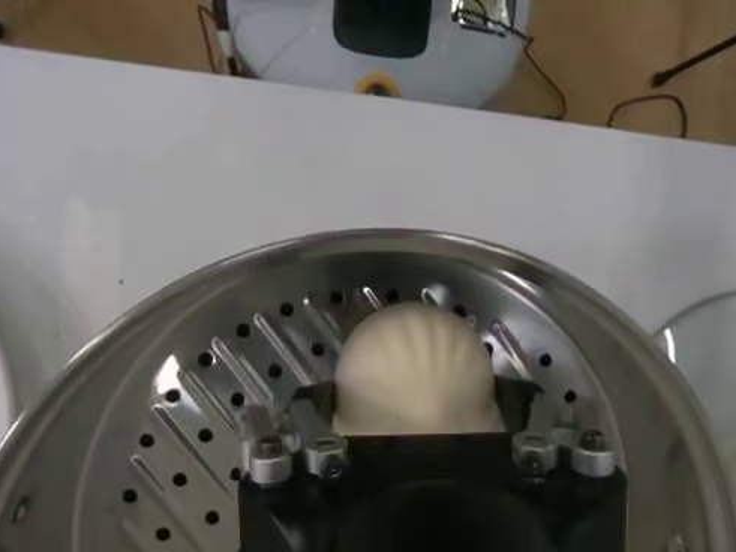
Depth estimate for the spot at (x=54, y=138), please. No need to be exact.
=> approx. 38 cm
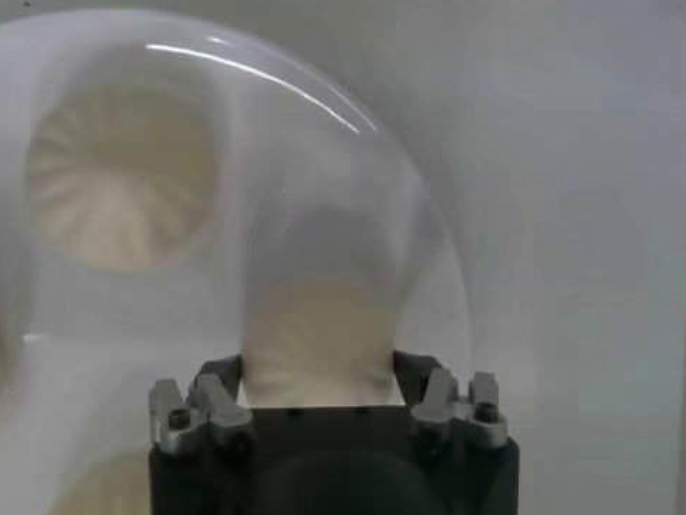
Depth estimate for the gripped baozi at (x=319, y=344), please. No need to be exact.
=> approx. 23 cm
